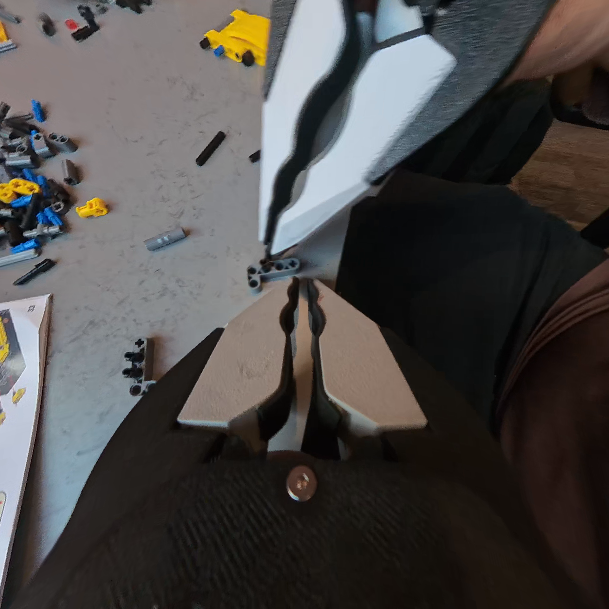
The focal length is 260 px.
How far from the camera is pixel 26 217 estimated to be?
0.161 metres

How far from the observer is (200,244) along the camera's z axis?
0.163 meters

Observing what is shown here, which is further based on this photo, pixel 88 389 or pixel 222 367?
pixel 88 389

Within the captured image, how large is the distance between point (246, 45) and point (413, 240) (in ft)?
0.706

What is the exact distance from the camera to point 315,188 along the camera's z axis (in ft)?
0.368

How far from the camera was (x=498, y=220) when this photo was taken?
0.811 ft

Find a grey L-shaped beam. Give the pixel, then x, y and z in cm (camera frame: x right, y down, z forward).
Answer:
[275, 267], at (-1.8, -2.2, 15.5)

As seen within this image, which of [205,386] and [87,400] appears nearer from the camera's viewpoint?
[205,386]

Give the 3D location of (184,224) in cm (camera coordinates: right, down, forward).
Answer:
(-7.9, -5.2, 16.7)

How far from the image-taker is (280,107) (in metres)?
0.110

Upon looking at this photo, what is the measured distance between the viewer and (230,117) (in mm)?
192

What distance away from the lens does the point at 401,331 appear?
25.5 centimetres

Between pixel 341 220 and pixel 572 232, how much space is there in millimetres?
255

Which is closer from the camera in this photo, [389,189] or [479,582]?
[479,582]

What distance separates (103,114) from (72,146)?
0.037m

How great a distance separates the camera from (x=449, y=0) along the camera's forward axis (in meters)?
0.076

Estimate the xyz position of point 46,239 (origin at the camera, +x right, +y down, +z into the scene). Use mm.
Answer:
(-167, -42, 165)

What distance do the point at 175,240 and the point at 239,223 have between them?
0.137ft
